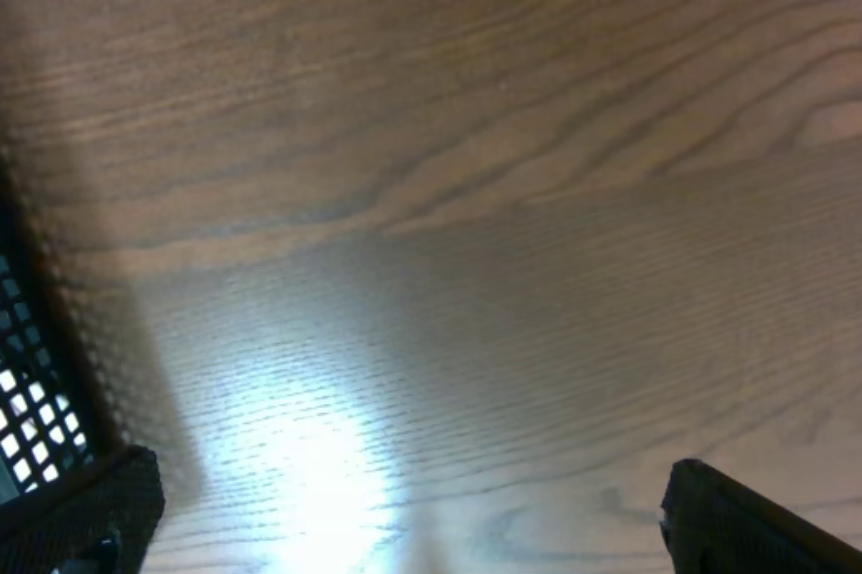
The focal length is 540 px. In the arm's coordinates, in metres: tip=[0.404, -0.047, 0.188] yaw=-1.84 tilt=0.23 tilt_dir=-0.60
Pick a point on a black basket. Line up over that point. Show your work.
Black basket: pixel (10, 416)
Spot straight below the gripper: (381, 285)
Offset right in the picture ≈ -0.167 m
Offset up in the picture ≈ -0.049 m
Picture right, in the arm's axes = (cos(yaw), sin(yaw)) = (cos(-1.84), sin(-1.84)) = (-0.266, -0.964)
Picture up, in the arm's axes = (-sin(yaw), cos(yaw)) = (0.964, -0.266)
Move = offset right · picture right + offset up · picture up = -0.167 · (-0.266, -0.964) + (-0.049) · (0.964, -0.266) = (-0.003, 0.174) m
New position = tip + move = (0.404, -0.047) + (-0.003, 0.174) = (0.401, 0.127) m
Distance to move = √((-0.003)² + 0.174²) = 0.174 m
Lined up before moving (within 0.02 m)? 0.174 ≥ 0.02, so no
